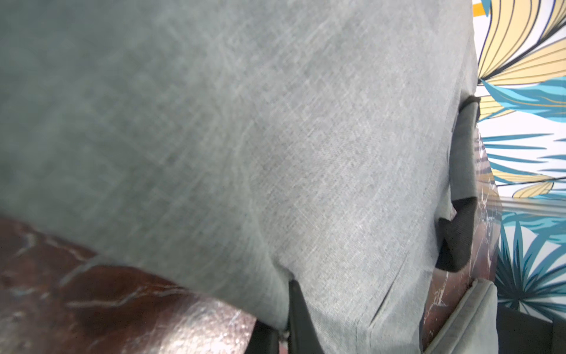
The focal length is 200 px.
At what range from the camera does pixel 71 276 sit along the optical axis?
0.069 m

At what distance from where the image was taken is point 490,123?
1.462 feet

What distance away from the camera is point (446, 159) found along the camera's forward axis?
0.201 meters

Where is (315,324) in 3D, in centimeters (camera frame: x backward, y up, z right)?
(-10.6, -7.5, 1.8)

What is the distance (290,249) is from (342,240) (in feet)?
0.100

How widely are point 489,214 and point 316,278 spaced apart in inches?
26.13

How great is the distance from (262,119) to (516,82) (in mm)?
531

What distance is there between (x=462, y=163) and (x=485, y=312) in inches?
11.89

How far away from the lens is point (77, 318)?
70 millimetres

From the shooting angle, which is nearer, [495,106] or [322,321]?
[322,321]

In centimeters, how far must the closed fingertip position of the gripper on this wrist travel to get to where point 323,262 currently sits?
2.4

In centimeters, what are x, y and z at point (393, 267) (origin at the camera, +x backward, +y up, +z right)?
(-14.1, -6.0, 7.9)

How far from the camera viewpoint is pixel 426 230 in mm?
173

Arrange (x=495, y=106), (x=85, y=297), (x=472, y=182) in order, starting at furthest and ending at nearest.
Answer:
(x=495, y=106) > (x=472, y=182) > (x=85, y=297)

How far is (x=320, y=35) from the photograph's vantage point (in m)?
0.079

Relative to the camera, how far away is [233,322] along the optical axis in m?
0.105

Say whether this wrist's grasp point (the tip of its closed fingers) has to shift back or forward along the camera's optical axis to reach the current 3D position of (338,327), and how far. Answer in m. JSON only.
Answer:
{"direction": "forward", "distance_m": 0.023}

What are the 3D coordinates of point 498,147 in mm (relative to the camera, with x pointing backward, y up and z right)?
(-497, 67, 544)

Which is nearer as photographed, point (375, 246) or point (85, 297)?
point (85, 297)

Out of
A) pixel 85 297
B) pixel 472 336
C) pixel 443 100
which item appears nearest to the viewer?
pixel 85 297

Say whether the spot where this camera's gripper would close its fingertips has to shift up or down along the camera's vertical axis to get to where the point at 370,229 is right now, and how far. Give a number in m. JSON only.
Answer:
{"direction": "up", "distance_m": 0.021}

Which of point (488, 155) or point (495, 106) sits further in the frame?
point (488, 155)

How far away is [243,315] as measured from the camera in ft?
0.356

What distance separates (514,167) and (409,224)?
66.2 cm

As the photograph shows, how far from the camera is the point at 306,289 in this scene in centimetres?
9.9

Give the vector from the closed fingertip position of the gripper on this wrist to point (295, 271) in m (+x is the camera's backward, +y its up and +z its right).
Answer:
(0.000, 0.008, 0.006)
